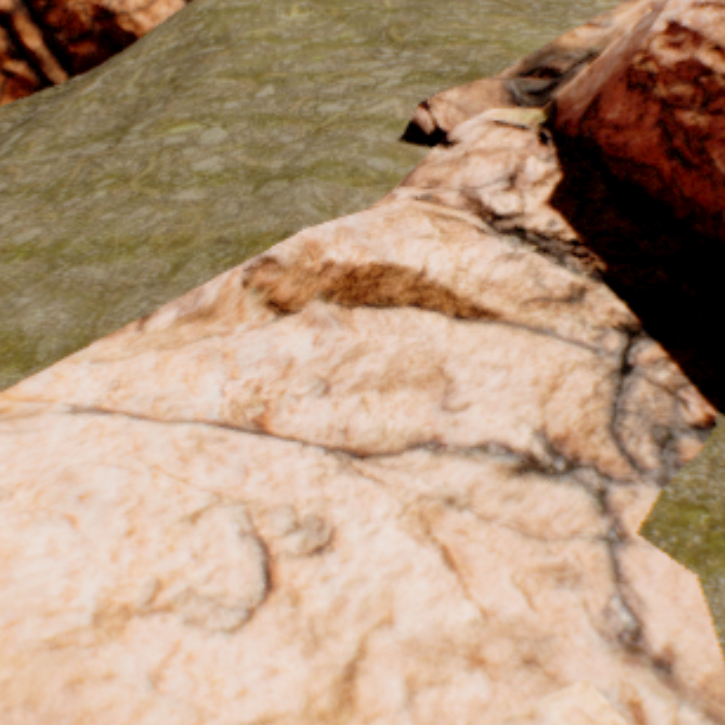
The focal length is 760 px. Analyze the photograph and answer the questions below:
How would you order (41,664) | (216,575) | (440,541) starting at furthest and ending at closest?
(440,541) > (216,575) > (41,664)

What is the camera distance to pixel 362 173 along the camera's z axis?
14467mm

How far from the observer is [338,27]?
2364 cm

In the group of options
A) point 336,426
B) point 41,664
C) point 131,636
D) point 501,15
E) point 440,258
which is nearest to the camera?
point 41,664

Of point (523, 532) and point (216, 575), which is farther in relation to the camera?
point (523, 532)

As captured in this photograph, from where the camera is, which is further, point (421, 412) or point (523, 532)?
point (421, 412)

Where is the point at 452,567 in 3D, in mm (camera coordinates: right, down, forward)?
(790, 1836, 7335)

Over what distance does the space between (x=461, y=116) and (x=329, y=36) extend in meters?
9.74

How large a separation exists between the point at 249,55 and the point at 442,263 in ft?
51.4

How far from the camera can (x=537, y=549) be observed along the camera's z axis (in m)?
7.66

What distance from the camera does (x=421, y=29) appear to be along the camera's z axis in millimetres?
22255

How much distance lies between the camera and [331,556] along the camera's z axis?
7.20m

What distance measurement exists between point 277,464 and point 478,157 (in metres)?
6.24

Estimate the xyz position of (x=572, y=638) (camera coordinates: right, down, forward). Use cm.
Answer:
(173, 227, 689)

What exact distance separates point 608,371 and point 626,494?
5.35 ft

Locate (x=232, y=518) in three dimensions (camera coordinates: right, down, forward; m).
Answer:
(-1.26, 1.44, 7.31)

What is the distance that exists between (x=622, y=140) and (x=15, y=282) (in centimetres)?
1063

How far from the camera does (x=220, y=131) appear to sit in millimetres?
17899

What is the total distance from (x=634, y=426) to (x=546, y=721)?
3.74 meters

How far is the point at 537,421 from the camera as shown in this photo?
8.72m

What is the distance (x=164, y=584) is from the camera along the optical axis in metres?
6.63

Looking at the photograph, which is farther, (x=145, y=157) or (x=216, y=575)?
(x=145, y=157)

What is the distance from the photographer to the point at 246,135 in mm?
17218
